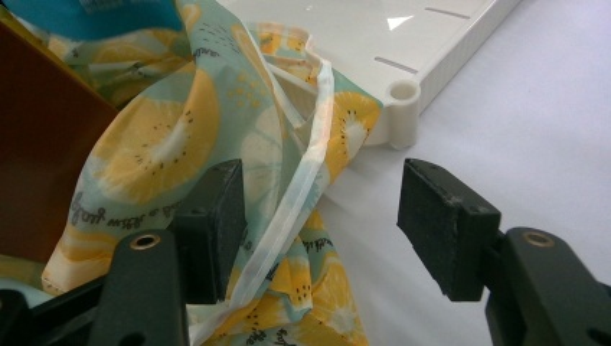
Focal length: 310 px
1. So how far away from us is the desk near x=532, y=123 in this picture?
16.7 cm
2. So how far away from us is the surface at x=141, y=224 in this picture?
8.3 cm
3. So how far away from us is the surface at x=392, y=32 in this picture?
24.0 cm
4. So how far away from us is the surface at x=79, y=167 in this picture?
9.3 cm
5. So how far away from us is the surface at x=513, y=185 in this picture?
15.1 cm
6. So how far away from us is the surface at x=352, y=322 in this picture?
12.2 cm
